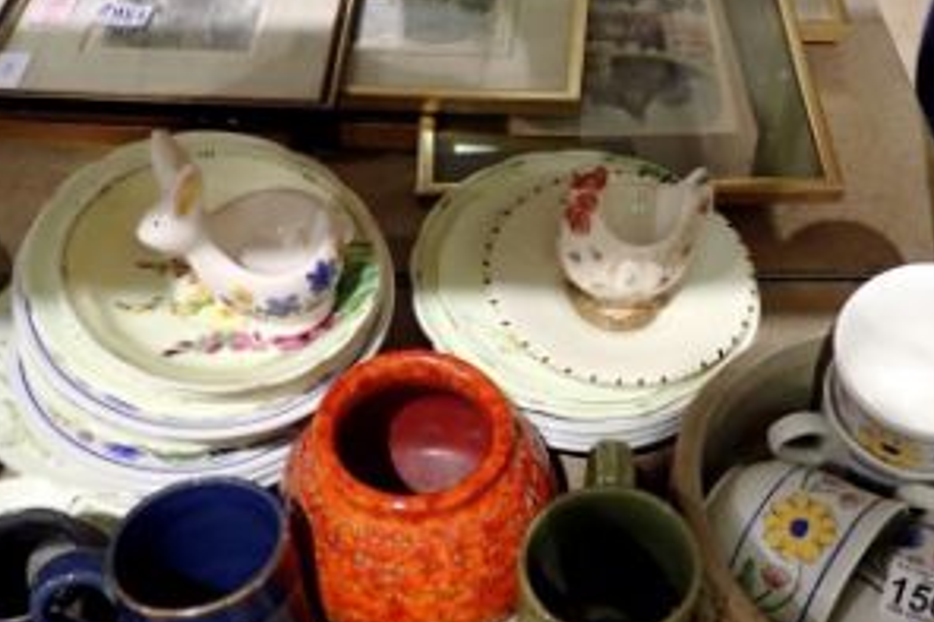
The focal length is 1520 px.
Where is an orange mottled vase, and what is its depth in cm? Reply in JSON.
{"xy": [418, 497], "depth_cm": 71.3}
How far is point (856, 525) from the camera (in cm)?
72.8
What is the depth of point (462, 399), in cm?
76.8
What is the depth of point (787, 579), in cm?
71.9
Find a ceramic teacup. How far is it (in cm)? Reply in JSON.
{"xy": [604, 601], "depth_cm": 76.7}
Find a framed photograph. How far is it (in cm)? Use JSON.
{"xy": [676, 58], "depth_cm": 104.9}
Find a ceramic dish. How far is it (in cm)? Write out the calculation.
Position in the image: (156, 295)
Edge pixels: (20, 279), (377, 279)
Size in the image = 377 − 20 = 357 px
Physical size ≈ 19.7 cm
Distance = focal length × physical size / size in the image = 1520 × 19.7 / 357 = 83.9 cm
